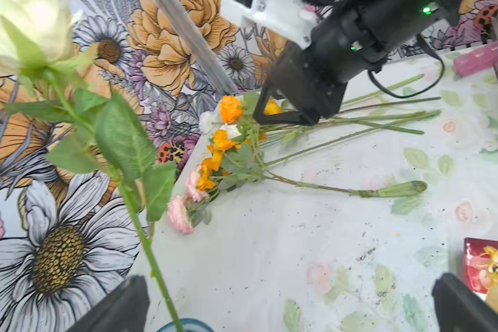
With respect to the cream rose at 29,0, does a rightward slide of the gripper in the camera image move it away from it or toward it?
away from it
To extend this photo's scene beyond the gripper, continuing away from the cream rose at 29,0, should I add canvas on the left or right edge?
right
